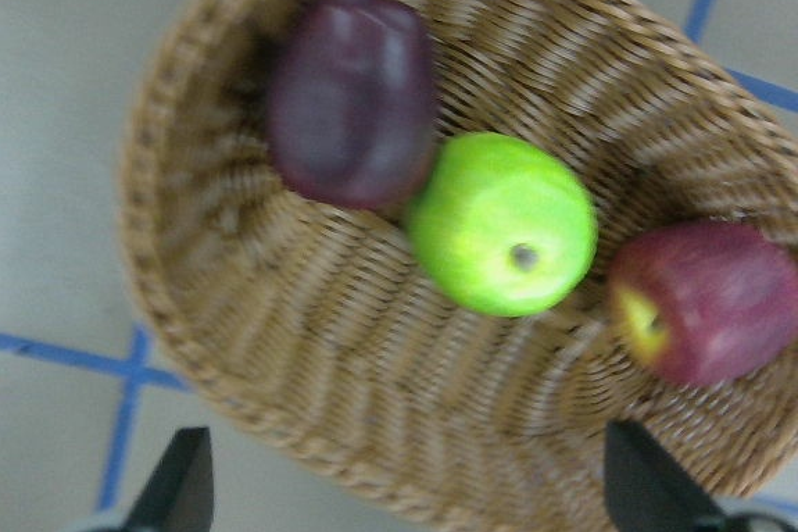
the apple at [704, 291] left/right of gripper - Right
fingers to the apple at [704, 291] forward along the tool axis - 5.0 in
